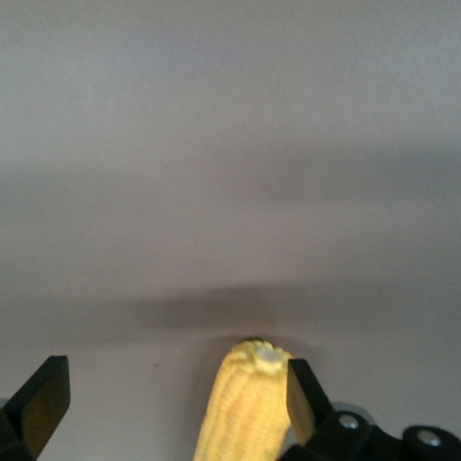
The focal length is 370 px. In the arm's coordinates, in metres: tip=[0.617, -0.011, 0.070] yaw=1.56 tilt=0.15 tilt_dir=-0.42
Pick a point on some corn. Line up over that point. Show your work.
Corn: at (245, 424)
Spot straight below the gripper: (194, 296)
Offset right in the picture ≈ 0.031 m
Offset up in the picture ≈ -0.059 m
Picture right, in the arm's axes = (cos(yaw), sin(yaw)) = (cos(1.56), sin(1.56)) = (0.011, 1.000)
Picture up, in the arm's axes = (-sin(yaw), cos(yaw)) = (-1.000, 0.011)
Move = offset right × picture right + offset up × picture up = 0.031 × (0.011, 1.000) + (-0.059) × (-1.000, 0.011) = (0.059, 0.030) m
New position = tip + move = (0.617, -0.011) + (0.059, 0.030) = (0.676, 0.019) m
Length of the move = √(0.059² + 0.030²) = 0.066 m
Lined up before moving (within 0.02 m)? 0.066 ≥ 0.02, so no
